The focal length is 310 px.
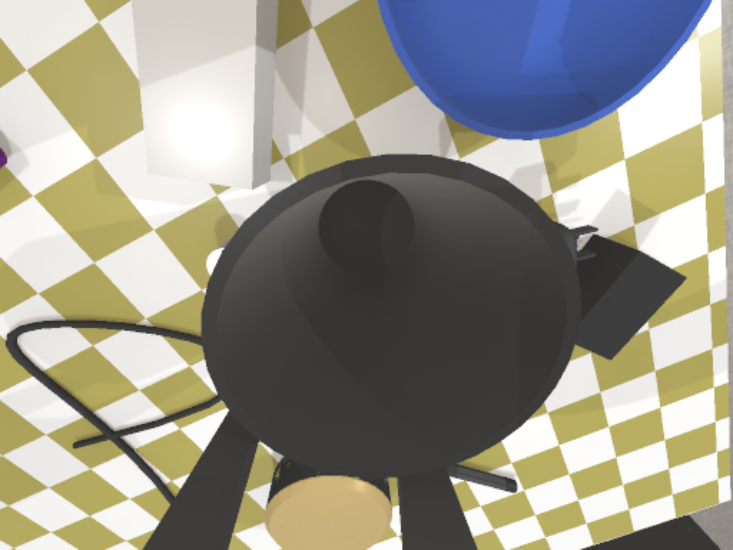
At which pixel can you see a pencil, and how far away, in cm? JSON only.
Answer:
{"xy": [483, 477], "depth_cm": 23.9}

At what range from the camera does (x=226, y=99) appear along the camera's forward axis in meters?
0.11

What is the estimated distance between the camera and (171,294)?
0.571 feet

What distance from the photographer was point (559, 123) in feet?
0.40

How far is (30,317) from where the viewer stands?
6.86 inches

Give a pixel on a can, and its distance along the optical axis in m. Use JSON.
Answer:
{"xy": [325, 509], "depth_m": 0.199}

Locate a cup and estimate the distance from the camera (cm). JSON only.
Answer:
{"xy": [391, 315], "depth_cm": 13.7}

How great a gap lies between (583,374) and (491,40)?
209 mm

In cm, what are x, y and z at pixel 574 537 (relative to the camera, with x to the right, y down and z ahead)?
(19.3, 24.4, 29.1)

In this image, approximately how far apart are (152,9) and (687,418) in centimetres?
39.3

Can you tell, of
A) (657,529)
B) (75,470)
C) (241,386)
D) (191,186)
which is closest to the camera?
(241,386)

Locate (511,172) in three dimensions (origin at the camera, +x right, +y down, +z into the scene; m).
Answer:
(0.074, -0.052, 0.159)

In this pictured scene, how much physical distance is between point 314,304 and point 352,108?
9.1 cm

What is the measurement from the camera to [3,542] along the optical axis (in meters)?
0.25

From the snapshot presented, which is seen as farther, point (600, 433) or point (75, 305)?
point (600, 433)

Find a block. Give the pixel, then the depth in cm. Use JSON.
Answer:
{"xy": [208, 88], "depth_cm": 11.0}

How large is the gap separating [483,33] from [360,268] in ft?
0.39

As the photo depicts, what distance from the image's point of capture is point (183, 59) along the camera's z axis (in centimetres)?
10.7

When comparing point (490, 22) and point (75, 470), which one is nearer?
point (490, 22)

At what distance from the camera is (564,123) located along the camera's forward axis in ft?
0.40

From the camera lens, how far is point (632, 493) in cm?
27.0
